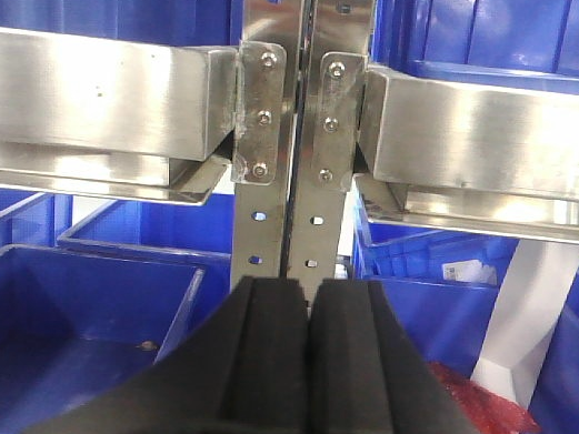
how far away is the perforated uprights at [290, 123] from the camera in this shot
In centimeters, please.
44.2

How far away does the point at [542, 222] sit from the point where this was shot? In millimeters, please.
374

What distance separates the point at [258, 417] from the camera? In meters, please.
0.074

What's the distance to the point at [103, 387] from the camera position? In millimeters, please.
906

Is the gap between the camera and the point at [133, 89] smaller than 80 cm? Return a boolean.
true

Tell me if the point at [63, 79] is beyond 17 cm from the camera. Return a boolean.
true

